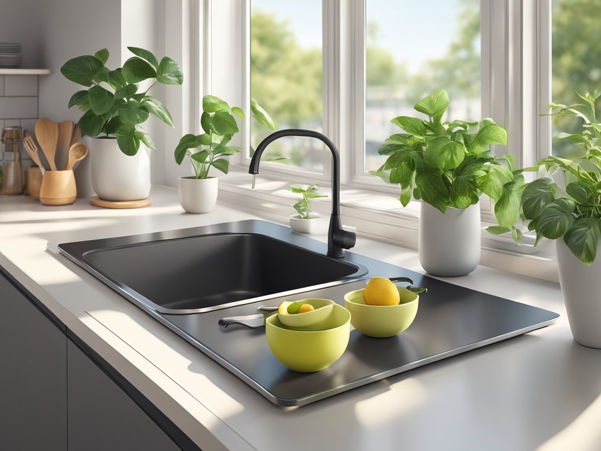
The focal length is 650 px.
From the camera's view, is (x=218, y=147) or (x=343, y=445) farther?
(x=218, y=147)

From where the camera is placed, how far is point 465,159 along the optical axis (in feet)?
4.25

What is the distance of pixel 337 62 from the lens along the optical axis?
6.94 feet

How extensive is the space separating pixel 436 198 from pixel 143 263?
0.79m

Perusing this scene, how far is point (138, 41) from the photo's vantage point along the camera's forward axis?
262 centimetres

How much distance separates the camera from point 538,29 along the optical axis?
148 cm

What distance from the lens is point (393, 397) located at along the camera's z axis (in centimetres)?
84

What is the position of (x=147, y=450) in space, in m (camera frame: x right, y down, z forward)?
(-0.22, 0.32, 0.94)

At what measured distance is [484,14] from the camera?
5.20ft

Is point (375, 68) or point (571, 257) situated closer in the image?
point (571, 257)

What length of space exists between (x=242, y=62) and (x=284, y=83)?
33 centimetres

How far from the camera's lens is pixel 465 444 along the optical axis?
2.36ft

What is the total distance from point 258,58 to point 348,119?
0.66m

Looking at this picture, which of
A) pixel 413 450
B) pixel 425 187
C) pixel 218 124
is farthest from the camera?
pixel 218 124

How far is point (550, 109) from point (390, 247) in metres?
0.52

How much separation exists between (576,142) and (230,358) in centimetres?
64

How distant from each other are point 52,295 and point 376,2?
4.42ft

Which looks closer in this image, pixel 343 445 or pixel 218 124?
pixel 343 445

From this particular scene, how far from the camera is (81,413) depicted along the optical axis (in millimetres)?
1175

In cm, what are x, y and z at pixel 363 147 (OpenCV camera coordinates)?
(21, -26, 213)

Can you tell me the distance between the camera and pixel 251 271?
184 centimetres

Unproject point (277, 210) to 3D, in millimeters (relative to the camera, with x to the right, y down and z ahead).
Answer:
(-76, -52, 2181)

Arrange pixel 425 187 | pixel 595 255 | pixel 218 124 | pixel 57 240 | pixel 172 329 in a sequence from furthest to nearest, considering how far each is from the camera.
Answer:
pixel 218 124 → pixel 57 240 → pixel 425 187 → pixel 172 329 → pixel 595 255
